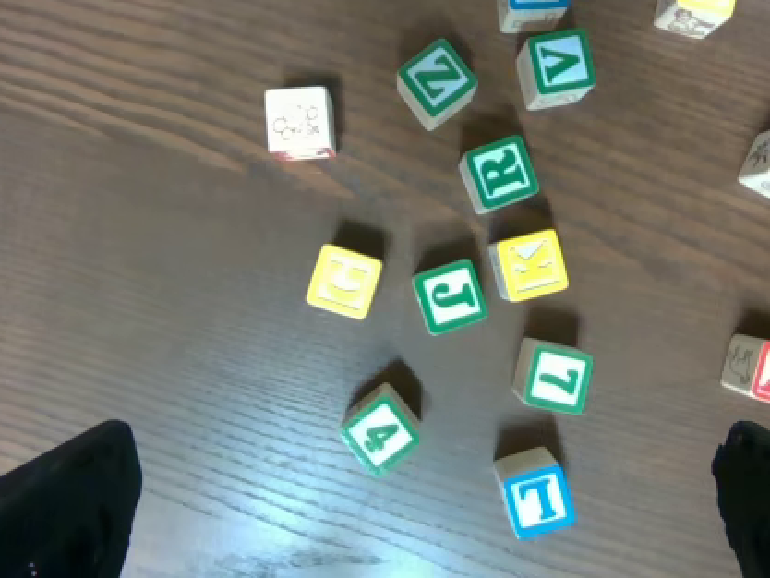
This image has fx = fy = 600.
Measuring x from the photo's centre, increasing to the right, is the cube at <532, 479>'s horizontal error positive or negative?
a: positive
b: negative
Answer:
a: positive
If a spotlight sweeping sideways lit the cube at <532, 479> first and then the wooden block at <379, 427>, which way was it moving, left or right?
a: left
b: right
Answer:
a: left
